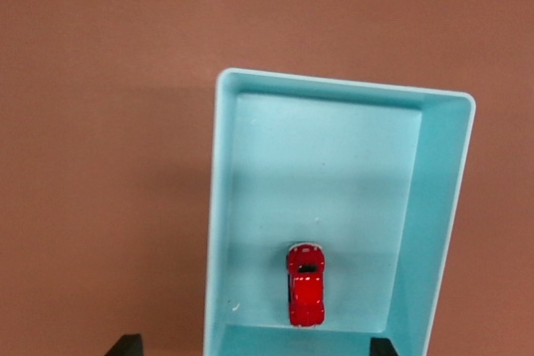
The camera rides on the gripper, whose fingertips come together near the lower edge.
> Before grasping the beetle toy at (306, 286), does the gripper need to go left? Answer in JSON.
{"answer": false}
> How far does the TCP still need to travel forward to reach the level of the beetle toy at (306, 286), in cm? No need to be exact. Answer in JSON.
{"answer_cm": 29}
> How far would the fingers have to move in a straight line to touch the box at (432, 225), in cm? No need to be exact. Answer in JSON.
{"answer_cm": 31}
